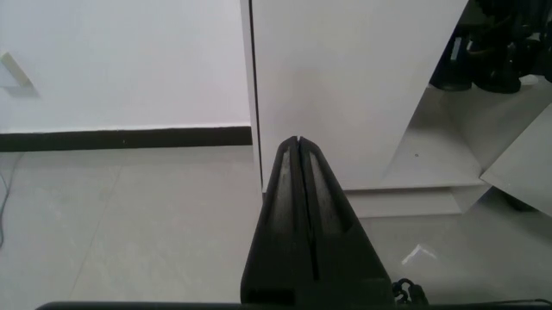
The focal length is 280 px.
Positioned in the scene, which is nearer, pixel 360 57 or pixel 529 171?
pixel 360 57

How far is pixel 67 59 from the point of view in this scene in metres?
0.538

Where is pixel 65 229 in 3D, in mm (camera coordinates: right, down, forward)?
(-435, 150, 580)

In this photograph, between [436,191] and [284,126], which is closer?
[284,126]

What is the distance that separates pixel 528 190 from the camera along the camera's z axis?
46.1 centimetres

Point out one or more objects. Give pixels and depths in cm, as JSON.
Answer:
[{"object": "tiled floor", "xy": [129, 225], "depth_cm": 58.8}]

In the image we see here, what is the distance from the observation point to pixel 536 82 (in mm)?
393

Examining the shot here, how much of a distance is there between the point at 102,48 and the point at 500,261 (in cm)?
89.1

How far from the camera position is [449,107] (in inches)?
23.43

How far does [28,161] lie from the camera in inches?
26.79

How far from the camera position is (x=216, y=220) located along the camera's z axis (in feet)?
1.967

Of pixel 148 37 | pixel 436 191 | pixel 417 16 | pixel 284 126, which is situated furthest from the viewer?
pixel 436 191

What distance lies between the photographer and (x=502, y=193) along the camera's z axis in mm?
654

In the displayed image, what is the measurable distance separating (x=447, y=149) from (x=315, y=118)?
12.97 inches

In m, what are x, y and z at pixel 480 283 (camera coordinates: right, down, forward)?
(0.400, 0.243, 0.530)

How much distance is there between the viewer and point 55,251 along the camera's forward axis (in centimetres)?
55.2

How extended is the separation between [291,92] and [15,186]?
0.702 metres

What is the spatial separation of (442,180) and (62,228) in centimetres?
76.1
